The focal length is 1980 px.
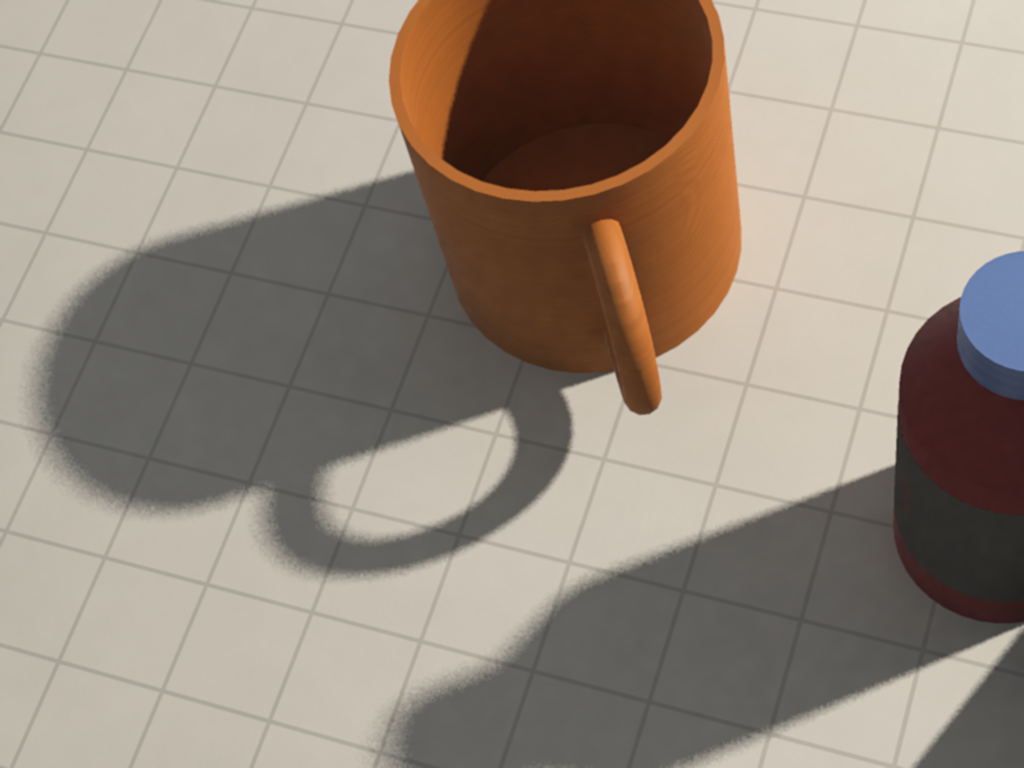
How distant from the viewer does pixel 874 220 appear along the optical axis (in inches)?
22.54

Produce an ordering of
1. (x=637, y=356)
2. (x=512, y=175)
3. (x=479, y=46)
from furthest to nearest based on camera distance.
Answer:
1. (x=512, y=175)
2. (x=479, y=46)
3. (x=637, y=356)

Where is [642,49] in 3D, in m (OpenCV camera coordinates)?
(0.037, -0.094, 0.559)

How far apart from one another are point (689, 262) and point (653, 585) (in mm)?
87

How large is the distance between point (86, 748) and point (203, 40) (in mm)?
237

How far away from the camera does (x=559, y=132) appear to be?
599mm

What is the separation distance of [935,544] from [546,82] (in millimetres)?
183

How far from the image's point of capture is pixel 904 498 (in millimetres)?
488

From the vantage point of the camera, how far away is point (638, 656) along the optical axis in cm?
52.1

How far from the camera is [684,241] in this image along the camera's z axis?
0.522 meters

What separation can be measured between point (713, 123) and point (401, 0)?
17.3cm

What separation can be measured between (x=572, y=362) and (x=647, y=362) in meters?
0.068

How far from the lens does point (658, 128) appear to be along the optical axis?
59.1cm

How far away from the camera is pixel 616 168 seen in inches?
23.22

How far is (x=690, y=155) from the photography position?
0.495m

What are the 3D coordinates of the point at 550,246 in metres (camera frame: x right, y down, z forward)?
(0.010, -0.035, 0.505)

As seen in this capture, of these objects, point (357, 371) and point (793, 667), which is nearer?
point (793, 667)

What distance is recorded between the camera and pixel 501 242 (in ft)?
1.670

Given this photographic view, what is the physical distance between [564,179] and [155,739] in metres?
0.201

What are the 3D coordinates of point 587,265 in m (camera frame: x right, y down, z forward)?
(0.020, -0.031, 0.513)

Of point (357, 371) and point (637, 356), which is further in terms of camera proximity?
point (357, 371)

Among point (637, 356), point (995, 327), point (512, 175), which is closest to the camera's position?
point (995, 327)
